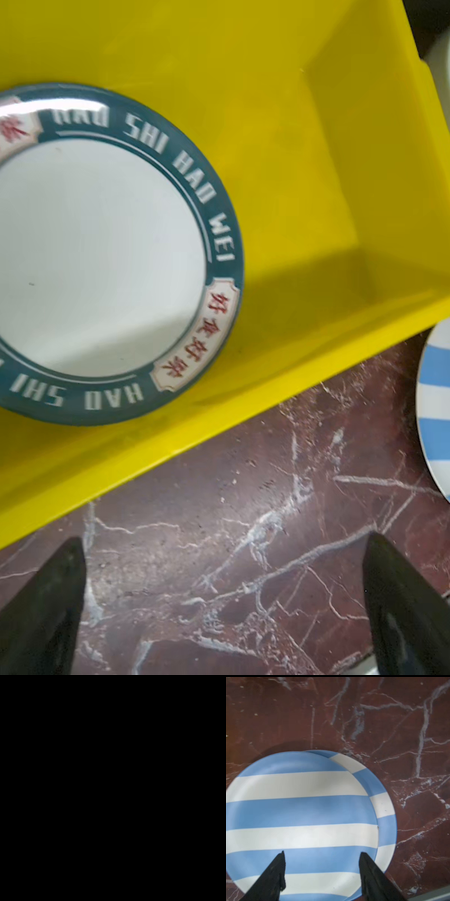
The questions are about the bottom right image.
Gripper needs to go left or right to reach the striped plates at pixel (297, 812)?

left

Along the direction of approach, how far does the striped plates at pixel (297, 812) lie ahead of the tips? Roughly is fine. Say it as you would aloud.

seven centimetres

